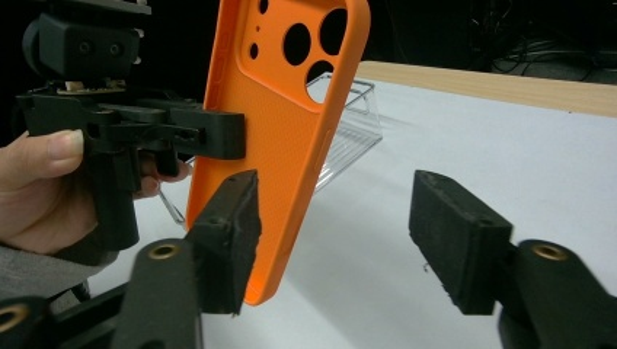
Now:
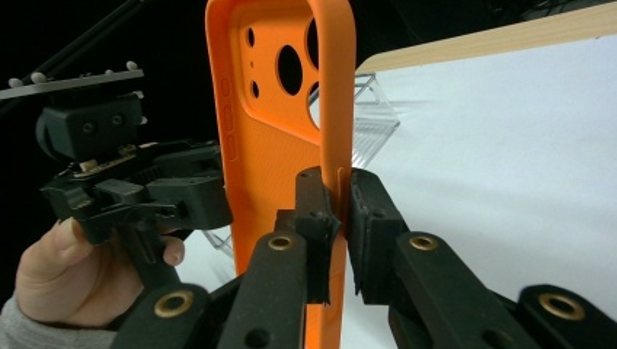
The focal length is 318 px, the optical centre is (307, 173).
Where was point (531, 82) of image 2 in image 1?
[509, 134]
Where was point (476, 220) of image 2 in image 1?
hidden
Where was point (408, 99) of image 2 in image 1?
[393, 117]
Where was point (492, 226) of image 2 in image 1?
hidden
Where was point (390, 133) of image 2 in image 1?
[371, 145]
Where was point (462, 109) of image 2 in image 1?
[443, 142]
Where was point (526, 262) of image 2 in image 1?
hidden
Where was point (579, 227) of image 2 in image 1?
hidden
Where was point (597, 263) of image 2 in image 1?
hidden
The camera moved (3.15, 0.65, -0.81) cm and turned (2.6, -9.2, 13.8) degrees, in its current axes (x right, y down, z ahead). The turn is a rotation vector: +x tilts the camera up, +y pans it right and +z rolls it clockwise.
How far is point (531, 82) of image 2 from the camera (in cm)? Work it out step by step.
In image 1: (509, 134)
Lens distortion: small
Corrected for the turn = (509, 134) rotated by (-2.6, 9.2, -13.8) degrees = (571, 86)
Parallax in x = 571 - 531 = 40 px
Pixels from centre = 571 - 307 = 264 px
Depth = (focal length * move right - pixels from centre * move ahead) / parallax = (318 * 3.15 - 264 * (-0.81)) / 40 = (1001.7 - (-213.84)) / 40 = 1215.54 / 40 = 30.4 cm
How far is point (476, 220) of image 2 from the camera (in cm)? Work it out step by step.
In image 1: hidden, so can't triangulate
Depth by eye ≈ 24.3 cm
